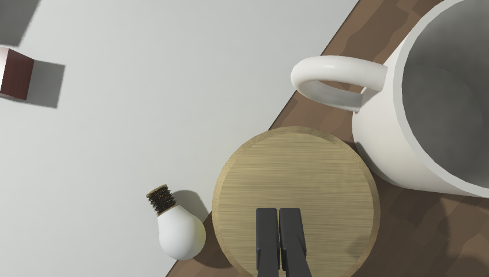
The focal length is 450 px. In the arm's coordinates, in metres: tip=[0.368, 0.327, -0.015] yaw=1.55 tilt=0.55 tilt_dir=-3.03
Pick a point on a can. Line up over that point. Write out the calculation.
Can: pixel (304, 184)
Spot straight below the gripper: (279, 212)
Offset right in the picture ≈ 0.012 m
Offset up in the picture ≈ 0.013 m
Picture right, in the arm's axes = (cos(yaw), sin(yaw)) = (cos(1.55), sin(1.55)) = (0.021, 1.000)
Picture up, in the arm's axes = (-sin(yaw), cos(yaw)) = (-1.000, 0.021)
Move = offset right × picture right + offset up × picture up = 0.012 × (0.021, 1.000) + 0.013 × (-1.000, 0.021) = (-0.013, 0.012) m
New position = tip + move = (0.368, 0.327) + (-0.013, 0.012) = (0.355, 0.339) m
Length of the move = √((-0.013)² + 0.012²) = 0.018 m
Already lined up (within 0.02 m)? 0.018 < 0.02, so yes
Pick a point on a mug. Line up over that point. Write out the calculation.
Mug: pixel (429, 101)
Spot straight below the gripper: (279, 212)
Offset right in the picture ≈ 0.083 m
Offset up in the picture ≈ 0.059 m
Picture right, in the arm's axes = (cos(yaw), sin(yaw)) = (cos(1.55), sin(1.55)) = (0.021, 1.000)
Picture up, in the arm's axes = (-sin(yaw), cos(yaw)) = (-1.000, 0.021)
Move = offset right × picture right + offset up × picture up = 0.083 × (0.021, 1.000) + 0.059 × (-1.000, 0.021) = (-0.057, 0.084) m
New position = tip + move = (0.368, 0.327) + (-0.057, 0.084) = (0.311, 0.411) m
Length of the move = √((-0.057)² + 0.084²) = 0.102 m
Already lined up (within 0.02 m)? 0.102 ≥ 0.02, so no
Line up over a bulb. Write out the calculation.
Bulb: pixel (176, 226)
Spot straight below the gripper: (279, 212)
Offset right in the picture ≈ -0.056 m
Offset up in the picture ≈ -0.009 m
Picture right, in the arm's axes = (cos(yaw), sin(yaw)) = (cos(1.55), sin(1.55)) = (0.021, 1.000)
Picture up, in the arm's axes = (-sin(yaw), cos(yaw)) = (-1.000, 0.021)
Move = offset right × picture right + offset up × picture up = -0.056 × (0.021, 1.000) + (-0.009) × (-1.000, 0.021) = (0.008, -0.056) m
New position = tip + move = (0.368, 0.327) + (0.008, -0.056) = (0.376, 0.271) m
Length of the move = √(0.008² + (-0.056)²) = 0.057 m
Already lined up (within 0.02 m)? 0.057 ≥ 0.02, so no
